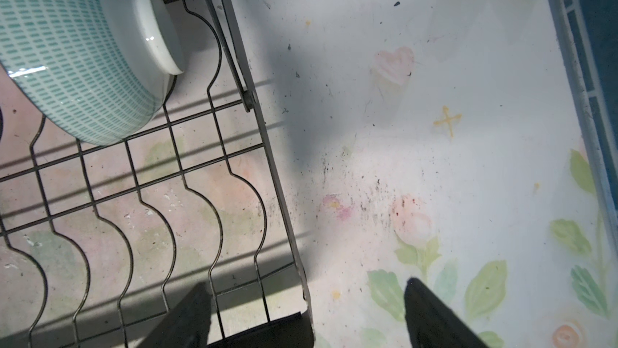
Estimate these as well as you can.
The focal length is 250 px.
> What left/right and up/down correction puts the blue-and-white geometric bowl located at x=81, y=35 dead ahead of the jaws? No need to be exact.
0.11 meters left, then 0.08 meters up.
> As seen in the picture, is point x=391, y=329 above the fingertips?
No.
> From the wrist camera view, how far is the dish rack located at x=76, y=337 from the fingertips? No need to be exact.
0.24 meters.
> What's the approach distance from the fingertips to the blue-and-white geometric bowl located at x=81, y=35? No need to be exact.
0.07 meters.
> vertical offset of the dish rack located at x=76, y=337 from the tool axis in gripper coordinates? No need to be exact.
0.13 meters down.
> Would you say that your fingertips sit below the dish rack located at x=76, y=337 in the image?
No.
